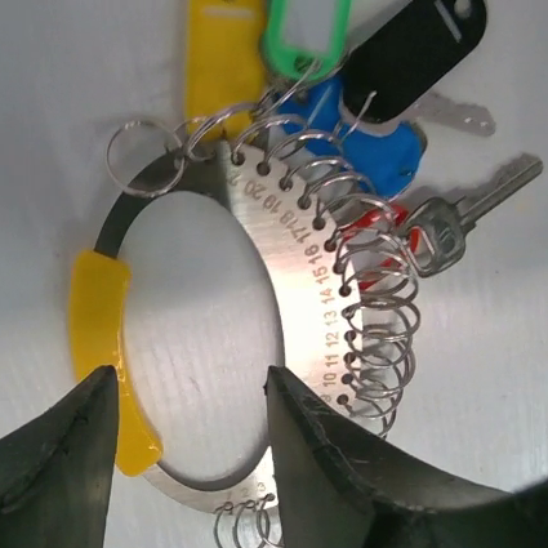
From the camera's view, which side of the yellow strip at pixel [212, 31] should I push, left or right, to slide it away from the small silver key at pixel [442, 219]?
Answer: right
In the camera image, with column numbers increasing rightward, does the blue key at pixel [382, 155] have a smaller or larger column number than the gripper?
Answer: larger
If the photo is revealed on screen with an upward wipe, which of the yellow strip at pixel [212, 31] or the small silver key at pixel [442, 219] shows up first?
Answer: the small silver key
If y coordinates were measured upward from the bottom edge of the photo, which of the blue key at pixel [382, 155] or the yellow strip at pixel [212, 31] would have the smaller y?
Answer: the blue key
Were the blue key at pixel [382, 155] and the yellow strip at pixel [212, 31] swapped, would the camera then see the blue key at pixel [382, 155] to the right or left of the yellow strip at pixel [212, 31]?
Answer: left
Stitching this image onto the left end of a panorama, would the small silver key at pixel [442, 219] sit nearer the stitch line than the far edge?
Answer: yes
